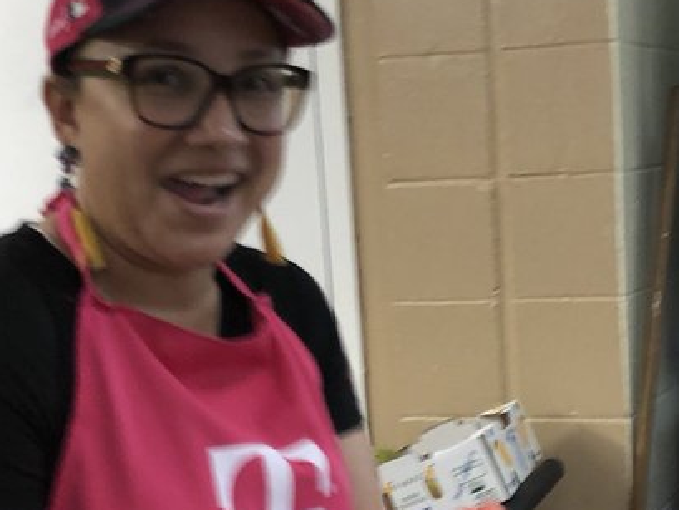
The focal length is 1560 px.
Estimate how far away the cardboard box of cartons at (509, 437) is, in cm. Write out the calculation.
Edge pixels: (497, 405), (528, 477)
Real span ≈ 13.1 cm
Span in the image = √((528 - 497)² + (477 - 405)²) = 78 px
Depth = focal length × real span / span in the image = 1560 × 13.1 / 78 = 262.0 cm
